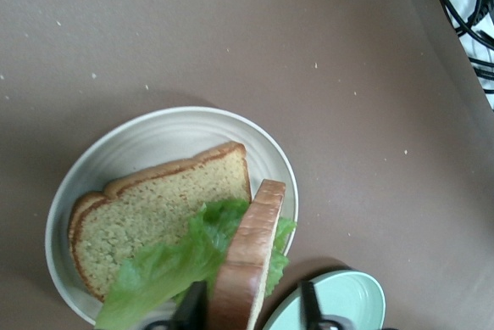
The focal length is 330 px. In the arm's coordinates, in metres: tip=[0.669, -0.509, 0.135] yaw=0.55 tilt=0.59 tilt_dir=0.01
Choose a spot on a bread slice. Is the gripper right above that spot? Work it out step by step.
Bread slice: at (146, 207)
Spot straight below the gripper: (186, 208)
Gap right in the image ~ -0.029 m
Gap up in the image ~ 0.008 m
Image right, in the arm's axes = (cos(yaw), sin(yaw)) = (cos(0.55), sin(0.55)) = (0.853, 0.523)
Image up, in the arm's axes = (-sin(yaw), cos(yaw)) = (-0.523, 0.853)
Move = gap right * image right + gap up * image up = -0.029 * (0.853, 0.523) + 0.008 * (-0.523, 0.853) = (-0.029, -0.008) m
Goal = tip + move = (0.669, -0.509) + (-0.029, -0.008) = (0.640, -0.517) m
Distance to move = sqrt((-0.029)**2 + (-0.008)**2) = 0.030 m
Lined up (within 0.02 m)? 0.030 >= 0.02, so no
